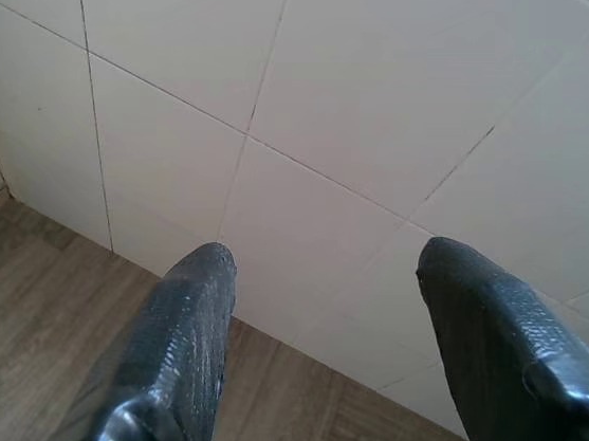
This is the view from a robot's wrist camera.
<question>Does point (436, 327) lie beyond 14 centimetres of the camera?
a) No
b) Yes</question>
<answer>a)</answer>
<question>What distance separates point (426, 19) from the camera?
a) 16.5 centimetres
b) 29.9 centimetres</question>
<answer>b)</answer>
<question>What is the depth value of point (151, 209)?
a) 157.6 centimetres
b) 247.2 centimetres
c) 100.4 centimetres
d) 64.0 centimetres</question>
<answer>d)</answer>
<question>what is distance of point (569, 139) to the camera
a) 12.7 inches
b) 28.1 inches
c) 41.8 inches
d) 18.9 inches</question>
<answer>a)</answer>
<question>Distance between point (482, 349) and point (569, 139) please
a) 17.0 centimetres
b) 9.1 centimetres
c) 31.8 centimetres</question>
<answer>c)</answer>
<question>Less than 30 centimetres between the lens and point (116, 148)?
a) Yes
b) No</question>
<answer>b)</answer>
